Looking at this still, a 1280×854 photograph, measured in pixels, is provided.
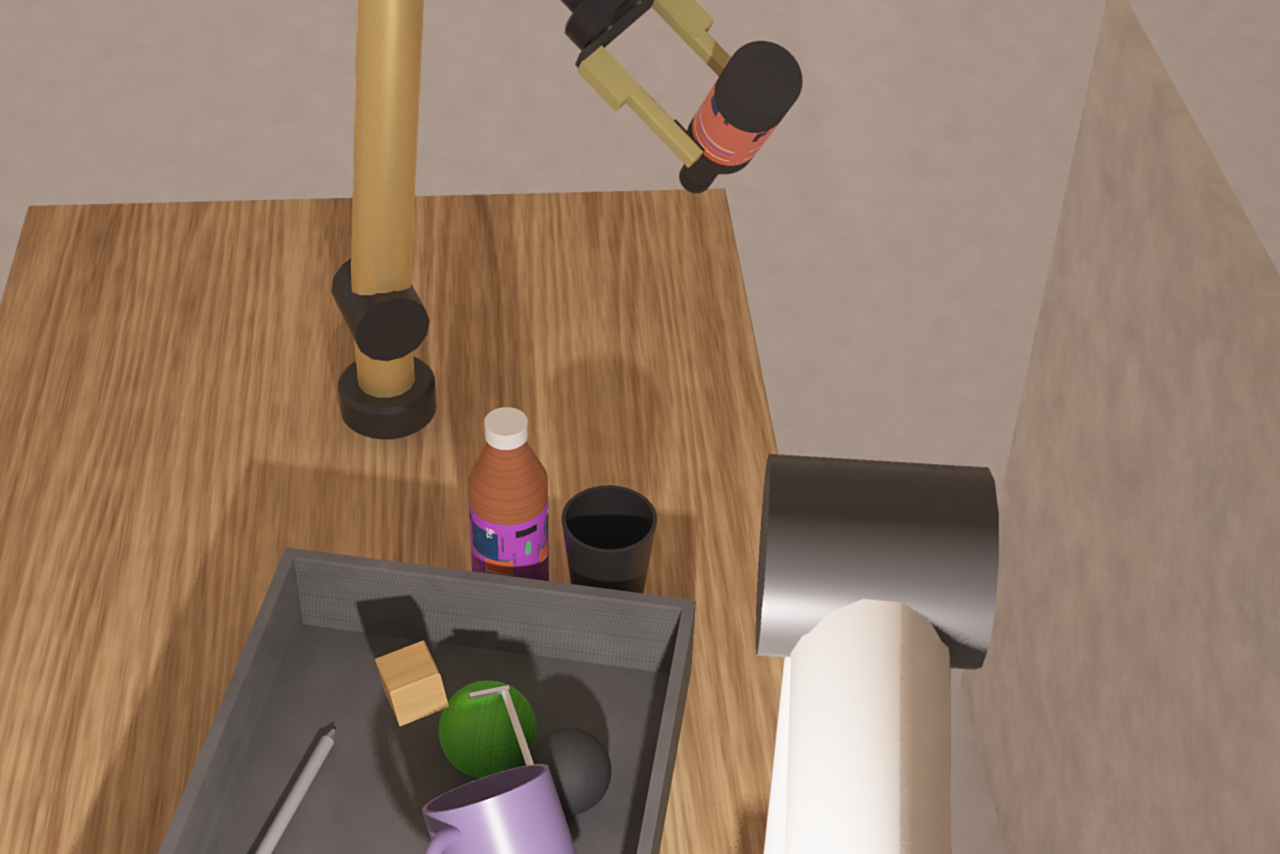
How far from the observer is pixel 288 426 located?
1.557m

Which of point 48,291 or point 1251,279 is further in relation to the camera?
point 48,291

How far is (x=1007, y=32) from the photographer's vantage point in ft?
11.914

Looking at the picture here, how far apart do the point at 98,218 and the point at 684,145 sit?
61.0 centimetres

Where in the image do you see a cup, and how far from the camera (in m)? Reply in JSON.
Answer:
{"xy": [609, 529], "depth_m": 1.387}

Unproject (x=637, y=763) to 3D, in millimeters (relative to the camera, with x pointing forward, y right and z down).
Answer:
(1299, -2, 235)

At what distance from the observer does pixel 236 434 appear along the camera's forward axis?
5.077 ft

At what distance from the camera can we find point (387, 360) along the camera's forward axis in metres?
1.495

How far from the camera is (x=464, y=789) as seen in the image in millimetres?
1181

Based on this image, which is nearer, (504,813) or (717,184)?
(504,813)

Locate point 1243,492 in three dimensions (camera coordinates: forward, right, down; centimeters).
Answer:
(145.9, 47.4, 5.1)

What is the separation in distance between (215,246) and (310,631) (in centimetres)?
50.5

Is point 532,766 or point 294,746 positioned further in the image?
point 294,746

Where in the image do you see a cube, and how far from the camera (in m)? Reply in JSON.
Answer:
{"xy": [412, 683], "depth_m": 1.238}

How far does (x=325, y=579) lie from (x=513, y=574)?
0.447 feet

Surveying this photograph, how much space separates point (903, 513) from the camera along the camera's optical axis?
764 mm

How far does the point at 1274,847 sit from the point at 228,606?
81.8 centimetres

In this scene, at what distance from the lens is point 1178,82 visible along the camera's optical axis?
350.8cm

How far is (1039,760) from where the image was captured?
2.046 meters
